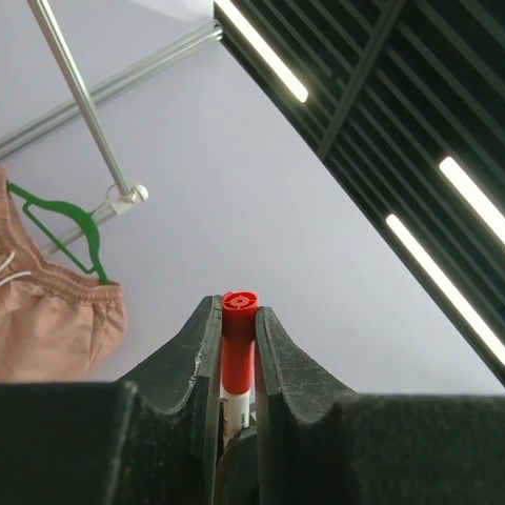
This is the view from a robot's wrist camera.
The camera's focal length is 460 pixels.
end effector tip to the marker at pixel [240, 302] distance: 0.014 metres
